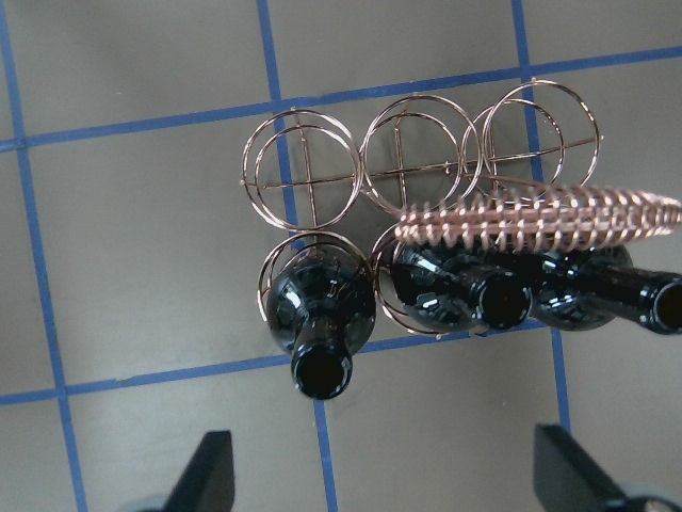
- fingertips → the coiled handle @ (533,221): 0.083 m
